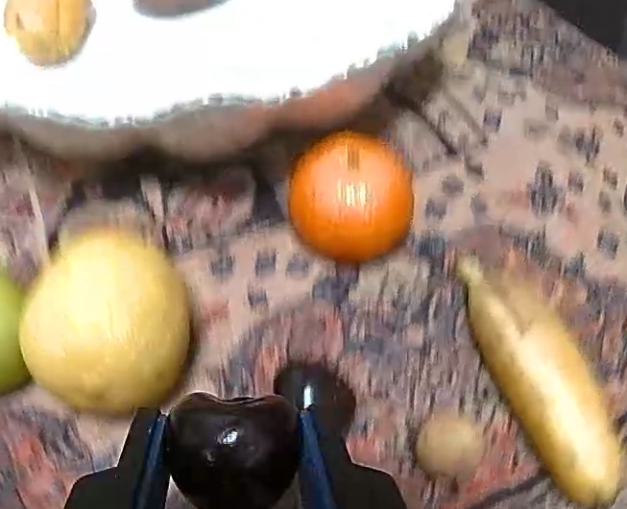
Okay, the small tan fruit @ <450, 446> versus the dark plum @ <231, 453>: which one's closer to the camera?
That would be the dark plum.
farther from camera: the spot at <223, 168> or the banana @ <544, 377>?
The spot at <223, 168> is farther.
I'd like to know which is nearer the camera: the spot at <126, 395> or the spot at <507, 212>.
The spot at <126, 395> is in front.
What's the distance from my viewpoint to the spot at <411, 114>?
It's roughly 10.8 inches from the lens.
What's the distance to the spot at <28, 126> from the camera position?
I'd say 7.6 inches.
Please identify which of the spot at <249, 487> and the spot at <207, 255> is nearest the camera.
The spot at <249, 487> is closest.
